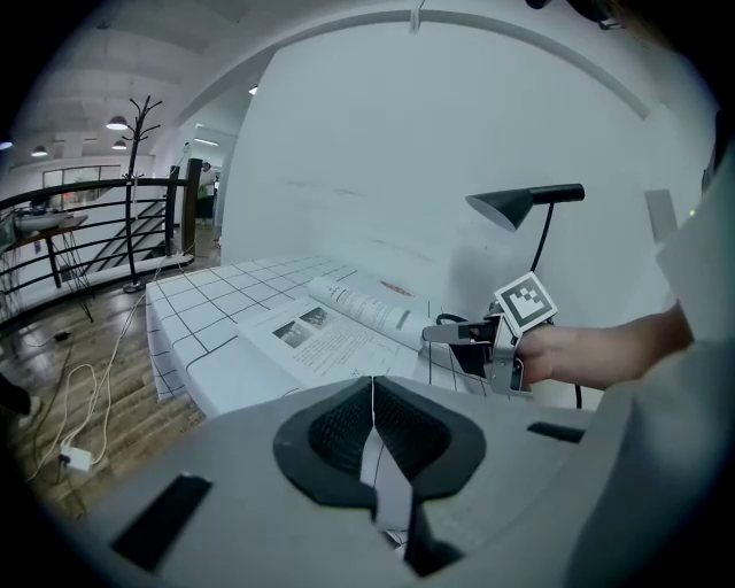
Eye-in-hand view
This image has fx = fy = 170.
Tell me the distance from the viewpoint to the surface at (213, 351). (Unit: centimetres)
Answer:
~18.5 centimetres.
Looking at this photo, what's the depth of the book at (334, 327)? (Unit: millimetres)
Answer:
~314 millimetres.
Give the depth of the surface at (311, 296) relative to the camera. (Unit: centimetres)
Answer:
~37.4 centimetres.
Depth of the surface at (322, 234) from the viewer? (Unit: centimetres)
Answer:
~74.2 centimetres.
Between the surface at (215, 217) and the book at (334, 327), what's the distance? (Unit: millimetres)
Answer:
~5439 millimetres.
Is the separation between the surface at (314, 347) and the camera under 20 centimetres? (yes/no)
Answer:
No.
